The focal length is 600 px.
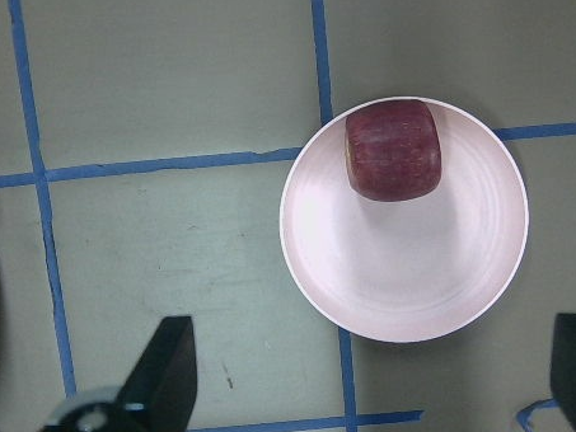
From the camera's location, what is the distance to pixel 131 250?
51.2 centimetres

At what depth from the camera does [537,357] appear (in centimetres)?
50.9

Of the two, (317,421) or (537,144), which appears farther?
(317,421)

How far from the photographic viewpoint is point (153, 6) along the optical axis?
475mm

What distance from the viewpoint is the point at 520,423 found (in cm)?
52.0

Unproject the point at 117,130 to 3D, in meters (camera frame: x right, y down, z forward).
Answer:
(-0.139, -0.070, 0.494)

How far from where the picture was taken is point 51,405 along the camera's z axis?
541 millimetres

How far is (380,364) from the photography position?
0.52 metres

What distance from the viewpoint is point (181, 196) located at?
50.1 cm

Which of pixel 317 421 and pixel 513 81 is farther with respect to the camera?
pixel 317 421

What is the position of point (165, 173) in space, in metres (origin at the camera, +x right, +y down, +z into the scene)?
(-0.100, -0.035, 0.498)

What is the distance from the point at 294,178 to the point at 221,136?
7.2 centimetres

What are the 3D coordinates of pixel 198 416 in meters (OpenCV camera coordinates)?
(-0.077, 0.175, 0.536)

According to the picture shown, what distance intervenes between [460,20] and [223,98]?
0.20 m

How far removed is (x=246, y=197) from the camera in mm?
498

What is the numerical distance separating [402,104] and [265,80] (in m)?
0.12

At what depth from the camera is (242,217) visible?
0.50 metres

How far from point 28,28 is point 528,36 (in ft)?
1.32

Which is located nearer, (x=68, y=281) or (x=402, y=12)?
(x=402, y=12)

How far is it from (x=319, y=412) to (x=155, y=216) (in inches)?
8.70

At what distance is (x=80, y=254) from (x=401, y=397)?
30.0cm
